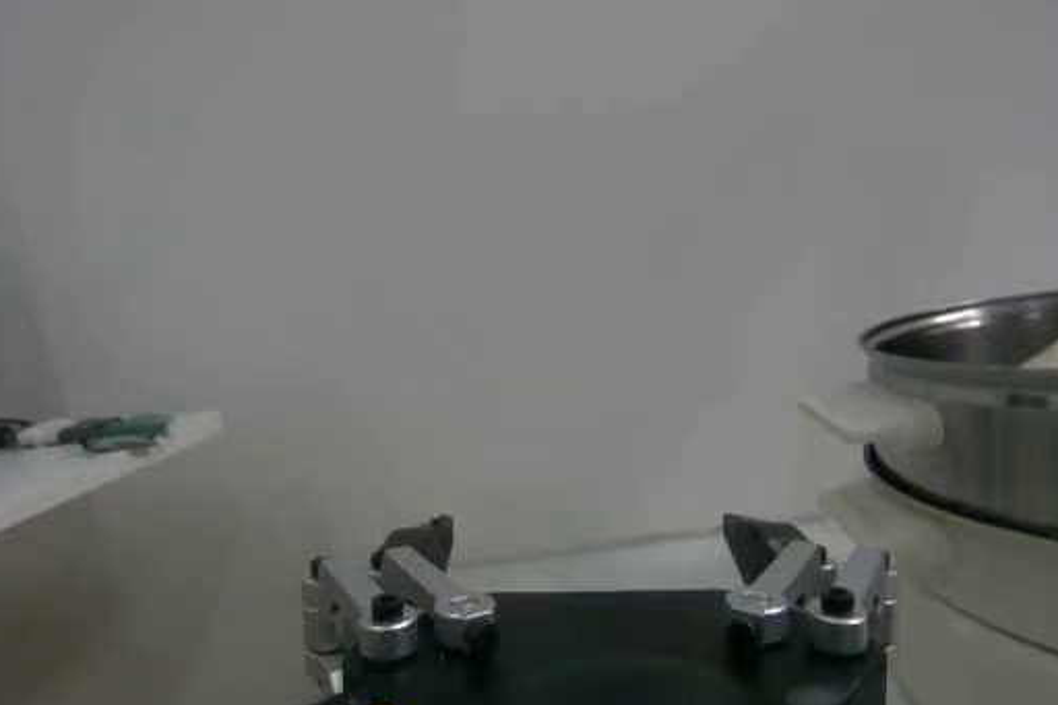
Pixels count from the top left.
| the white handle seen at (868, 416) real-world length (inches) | 3 |
